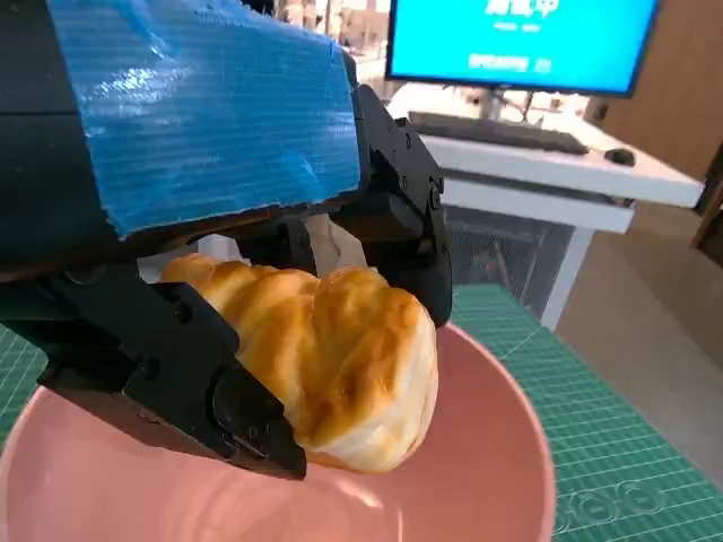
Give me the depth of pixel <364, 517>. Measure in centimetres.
22.9
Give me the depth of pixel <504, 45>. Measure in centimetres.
103.0
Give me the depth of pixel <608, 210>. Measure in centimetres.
95.2
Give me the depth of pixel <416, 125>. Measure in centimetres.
104.3
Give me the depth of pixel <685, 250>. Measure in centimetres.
271.4
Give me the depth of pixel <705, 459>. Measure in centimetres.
126.9
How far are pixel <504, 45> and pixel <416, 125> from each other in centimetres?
27.7
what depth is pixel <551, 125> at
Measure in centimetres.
127.9
